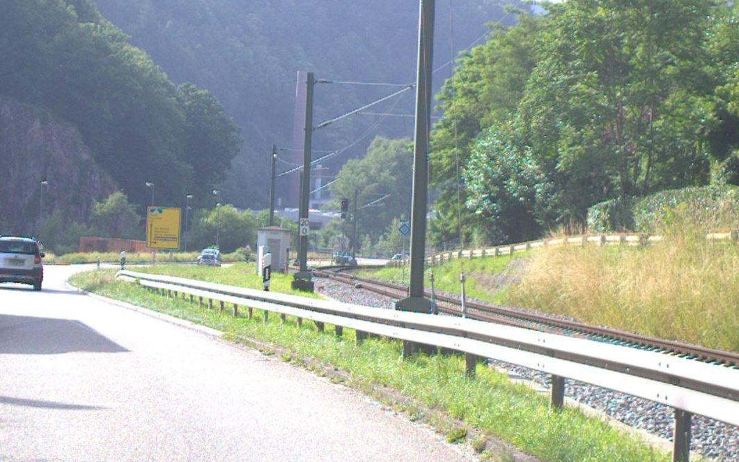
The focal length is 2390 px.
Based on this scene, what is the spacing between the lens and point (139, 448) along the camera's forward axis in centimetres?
1736

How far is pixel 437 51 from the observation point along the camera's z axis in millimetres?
34951

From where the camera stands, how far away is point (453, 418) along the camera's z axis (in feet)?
64.7

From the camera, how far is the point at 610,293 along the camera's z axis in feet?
184

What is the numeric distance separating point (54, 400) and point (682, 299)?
2598cm

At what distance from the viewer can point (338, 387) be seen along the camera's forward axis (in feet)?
82.3

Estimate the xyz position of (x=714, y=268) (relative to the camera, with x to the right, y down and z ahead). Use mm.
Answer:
(6495, 710, 45240)

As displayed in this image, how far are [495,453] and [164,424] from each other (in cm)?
327

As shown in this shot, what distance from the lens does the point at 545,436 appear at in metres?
16.4

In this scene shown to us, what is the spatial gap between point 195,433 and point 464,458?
262cm

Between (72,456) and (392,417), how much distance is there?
4.62 metres

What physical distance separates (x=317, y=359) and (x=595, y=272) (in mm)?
29797

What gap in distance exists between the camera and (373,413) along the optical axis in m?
21.3

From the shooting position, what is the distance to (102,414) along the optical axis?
66.7 ft

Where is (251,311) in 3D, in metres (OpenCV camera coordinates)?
(-2.09, 1.42, 42.32)

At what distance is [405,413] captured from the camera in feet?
69.9

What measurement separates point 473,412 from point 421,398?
247 cm

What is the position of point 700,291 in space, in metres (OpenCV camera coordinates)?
(5.86, 1.07, 42.52)
